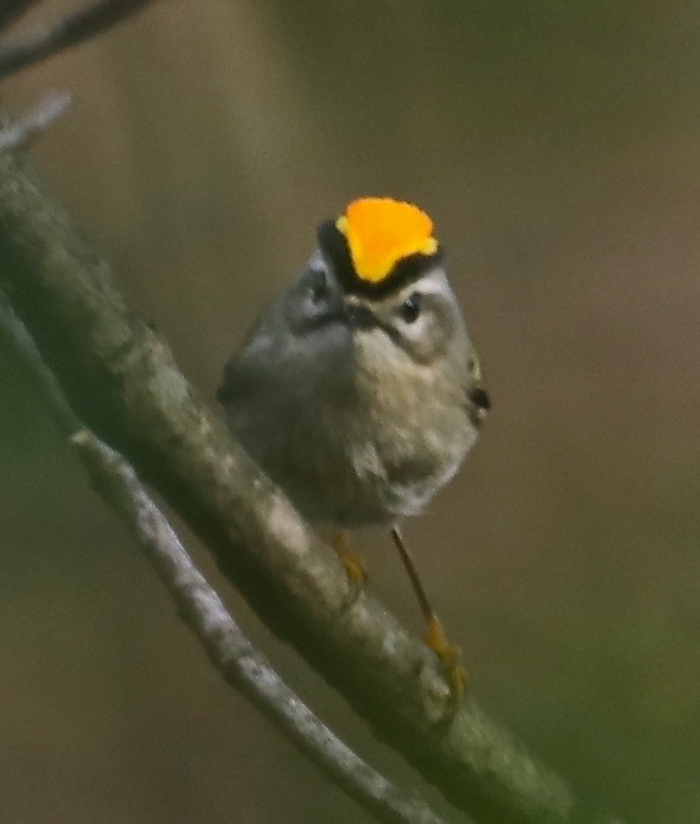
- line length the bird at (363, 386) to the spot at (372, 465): 1.3 centimetres
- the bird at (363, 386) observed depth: 23.3 centimetres
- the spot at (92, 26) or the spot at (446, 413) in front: The spot at (92, 26)
